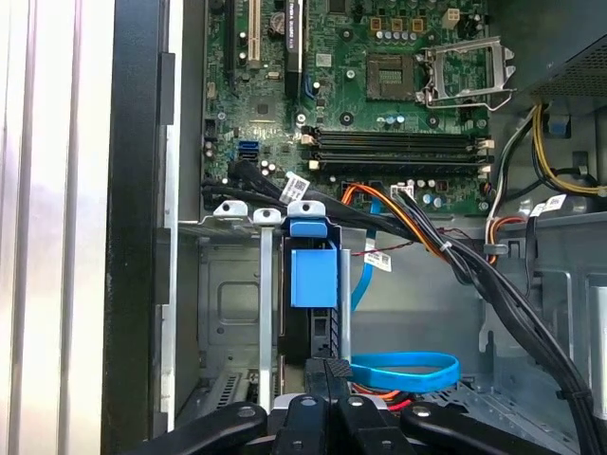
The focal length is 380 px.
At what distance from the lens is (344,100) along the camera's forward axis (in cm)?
32.0

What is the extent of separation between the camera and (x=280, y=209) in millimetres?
255

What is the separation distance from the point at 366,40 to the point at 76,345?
36.0cm

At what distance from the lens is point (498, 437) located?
0.099m

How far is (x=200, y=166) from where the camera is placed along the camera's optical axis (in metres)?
0.302

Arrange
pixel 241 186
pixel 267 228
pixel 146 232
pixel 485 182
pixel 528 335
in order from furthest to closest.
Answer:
pixel 485 182
pixel 241 186
pixel 528 335
pixel 267 228
pixel 146 232

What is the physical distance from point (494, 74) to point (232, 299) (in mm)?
287

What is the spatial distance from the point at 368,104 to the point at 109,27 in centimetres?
24.1

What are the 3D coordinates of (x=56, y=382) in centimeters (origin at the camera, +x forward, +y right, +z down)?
(31.1, -20.5, 12.5)

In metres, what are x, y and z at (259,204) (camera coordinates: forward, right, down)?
(0.261, -0.029, -0.020)

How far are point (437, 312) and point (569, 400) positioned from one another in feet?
0.448

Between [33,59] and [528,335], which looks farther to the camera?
[33,59]

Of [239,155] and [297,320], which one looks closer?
[297,320]

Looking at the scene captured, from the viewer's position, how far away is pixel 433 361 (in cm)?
19.6

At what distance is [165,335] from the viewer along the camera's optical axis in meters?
0.156

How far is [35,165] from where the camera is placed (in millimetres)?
321

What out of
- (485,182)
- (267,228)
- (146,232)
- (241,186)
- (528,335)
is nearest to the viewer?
(146,232)

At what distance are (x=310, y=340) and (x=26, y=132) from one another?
31.7 cm

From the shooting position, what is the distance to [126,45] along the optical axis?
0.154m

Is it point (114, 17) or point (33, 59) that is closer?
point (114, 17)

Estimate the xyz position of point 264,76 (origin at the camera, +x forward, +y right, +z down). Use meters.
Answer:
(0.317, -0.032, -0.133)

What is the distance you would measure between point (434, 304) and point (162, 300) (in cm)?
25.3

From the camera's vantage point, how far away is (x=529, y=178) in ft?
1.097
